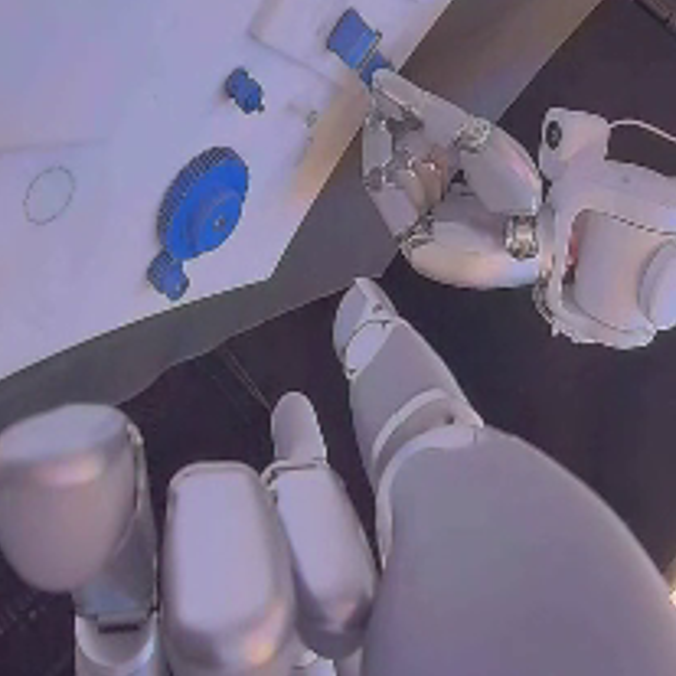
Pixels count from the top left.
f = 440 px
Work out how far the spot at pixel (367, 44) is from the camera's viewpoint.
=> Roughly 24cm
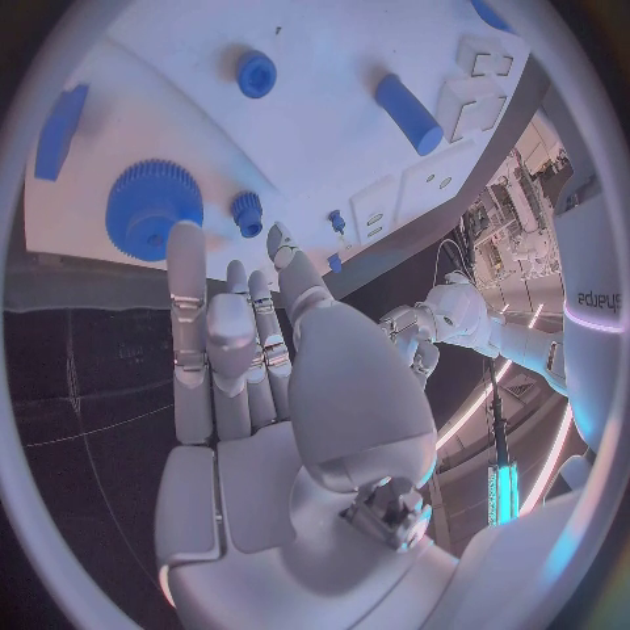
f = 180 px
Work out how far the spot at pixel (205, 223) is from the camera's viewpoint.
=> Roughly 11cm
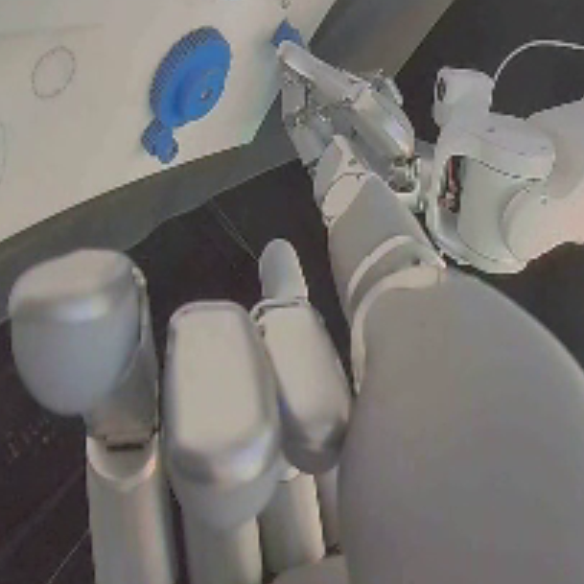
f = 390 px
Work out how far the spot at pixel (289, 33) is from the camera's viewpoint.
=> Roughly 30cm
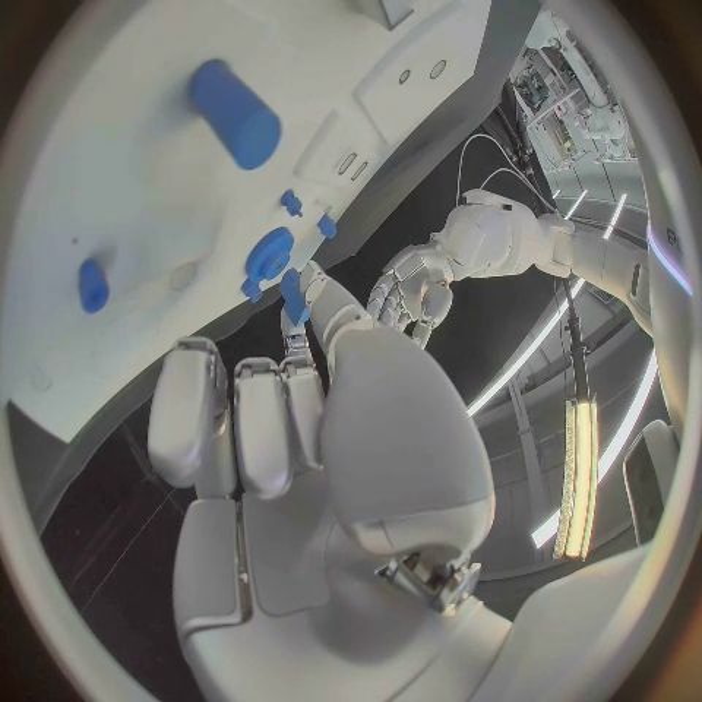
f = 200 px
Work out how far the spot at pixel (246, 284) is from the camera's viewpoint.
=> Roughly 21cm
